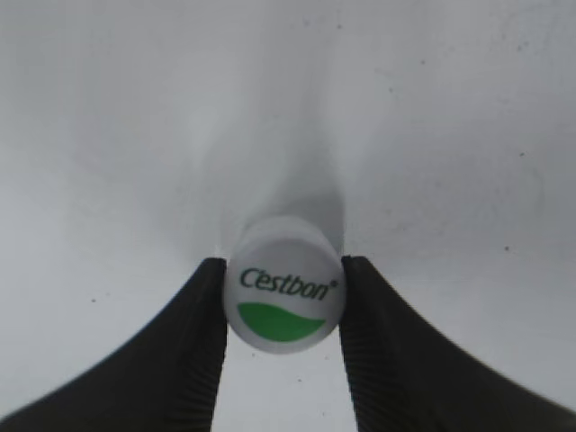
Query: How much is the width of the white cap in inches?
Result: Approximately 1.1 inches
